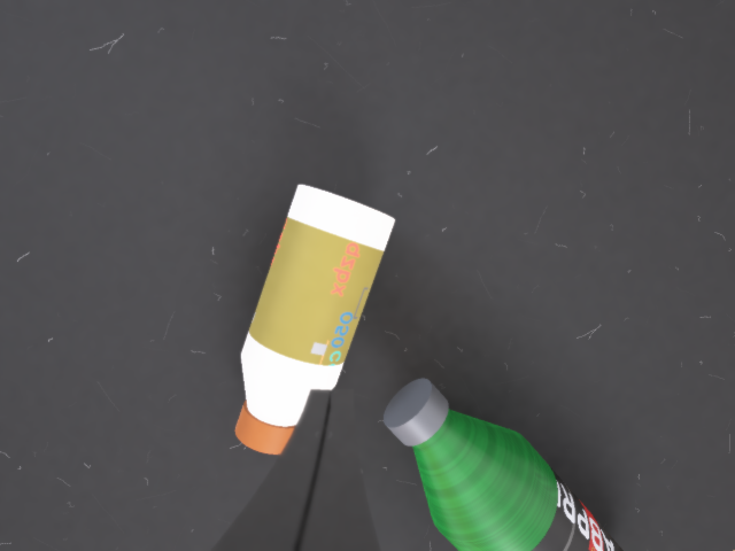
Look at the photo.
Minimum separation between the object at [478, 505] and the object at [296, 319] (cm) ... 3.0 centimetres
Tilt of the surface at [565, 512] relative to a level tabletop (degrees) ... 45°
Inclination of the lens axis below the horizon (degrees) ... 79°
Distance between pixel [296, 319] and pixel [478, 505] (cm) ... 11.6 centimetres
